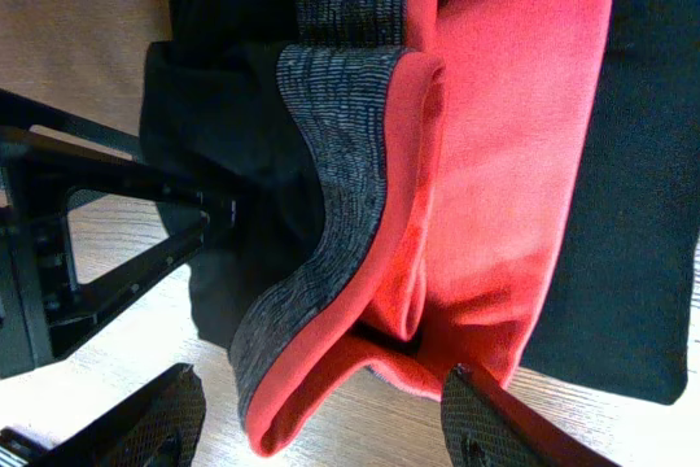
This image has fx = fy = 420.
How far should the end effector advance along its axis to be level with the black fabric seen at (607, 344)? 4.4 centimeters
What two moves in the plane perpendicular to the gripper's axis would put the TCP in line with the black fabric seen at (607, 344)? right: 9.9 centimeters, then down: 2.4 centimeters
